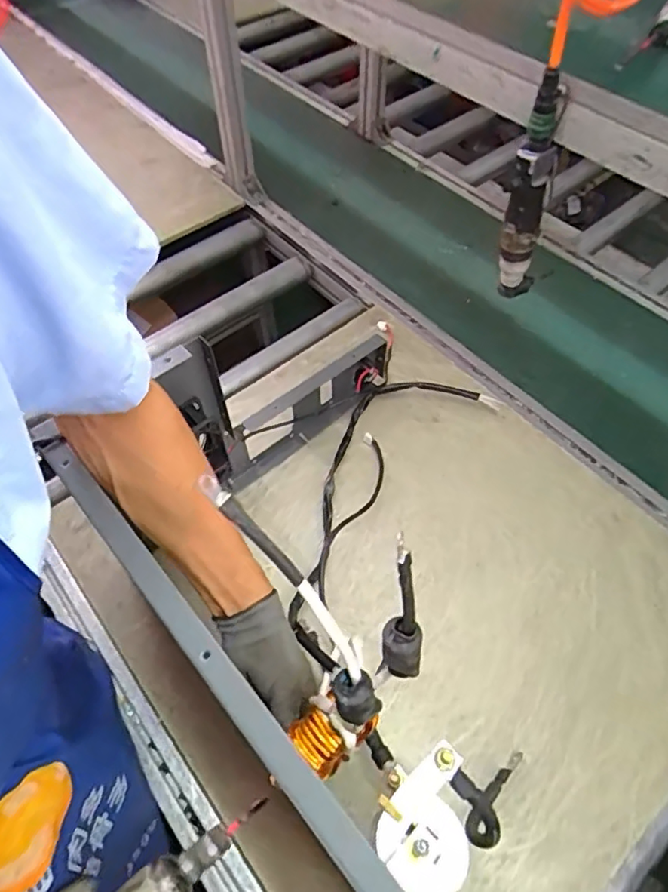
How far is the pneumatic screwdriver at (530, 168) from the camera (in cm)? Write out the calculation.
Edge pixels: (554, 68), (508, 298)
True size across the view ≈ 27.5 cm
Apparent size = sqrt((554 - 508)^2 + (298 - 68)^2) = 235 px
Focal length ≈ 560 px
Distance from the camera = focal length * true size / apparent size = 560 * 27.5 / 235 = 65.5 cm
